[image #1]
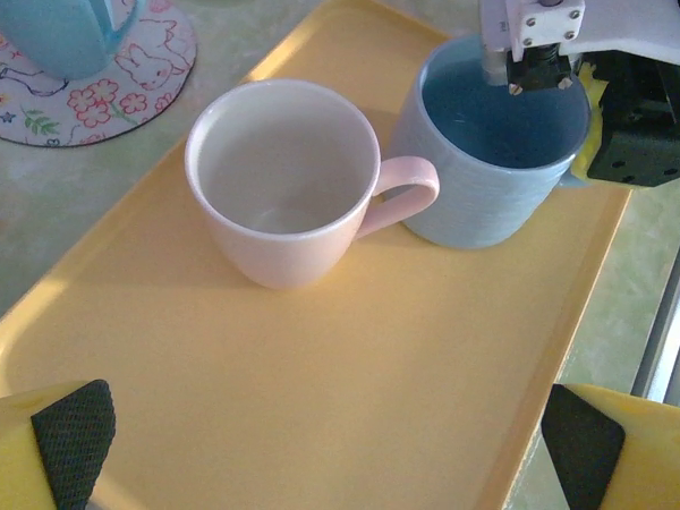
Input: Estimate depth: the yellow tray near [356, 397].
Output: 24.4 cm
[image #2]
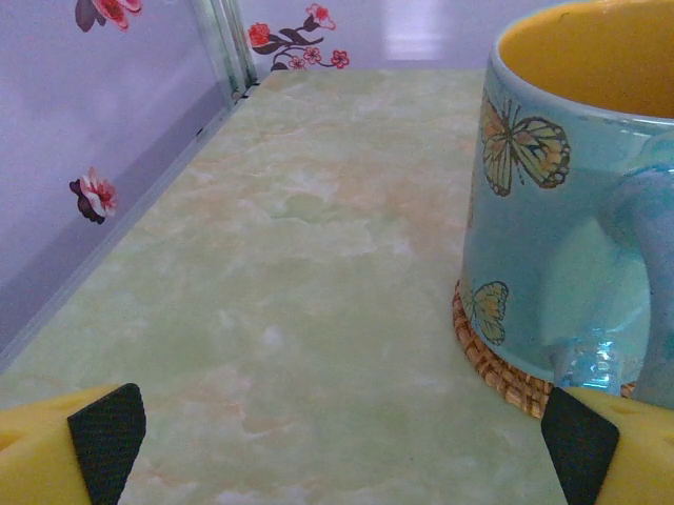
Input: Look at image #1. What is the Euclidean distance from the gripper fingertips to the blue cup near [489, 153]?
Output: 23.7 cm
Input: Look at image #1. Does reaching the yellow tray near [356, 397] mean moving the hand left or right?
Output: right
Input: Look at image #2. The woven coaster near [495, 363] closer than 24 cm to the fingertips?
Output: yes
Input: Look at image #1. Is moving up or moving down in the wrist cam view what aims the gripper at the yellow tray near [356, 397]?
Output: down
